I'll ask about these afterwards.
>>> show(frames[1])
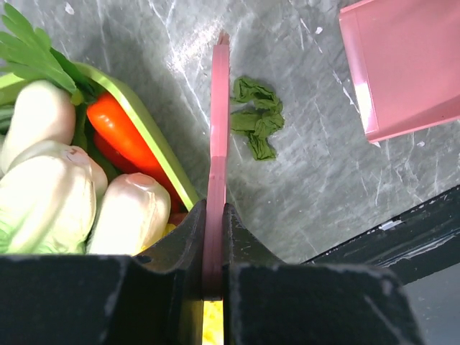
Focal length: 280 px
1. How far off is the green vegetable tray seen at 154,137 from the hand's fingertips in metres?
0.150 m
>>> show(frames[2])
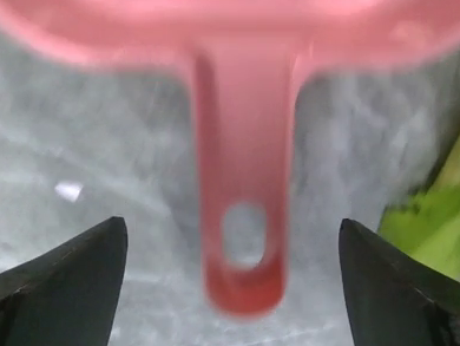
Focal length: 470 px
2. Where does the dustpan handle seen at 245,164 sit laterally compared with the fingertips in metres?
0.004 m right
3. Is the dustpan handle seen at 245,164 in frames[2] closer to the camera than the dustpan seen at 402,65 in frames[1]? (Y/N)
Y
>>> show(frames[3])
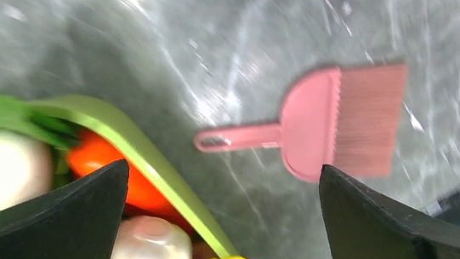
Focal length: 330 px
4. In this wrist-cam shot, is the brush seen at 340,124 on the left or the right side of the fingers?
right
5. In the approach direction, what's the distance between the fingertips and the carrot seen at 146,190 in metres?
0.044 m
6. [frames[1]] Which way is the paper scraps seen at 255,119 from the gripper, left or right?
right
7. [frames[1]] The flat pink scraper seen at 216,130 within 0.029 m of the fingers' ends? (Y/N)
N
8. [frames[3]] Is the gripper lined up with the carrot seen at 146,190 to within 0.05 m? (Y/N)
N
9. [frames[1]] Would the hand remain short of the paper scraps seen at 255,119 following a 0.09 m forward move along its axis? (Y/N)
Y
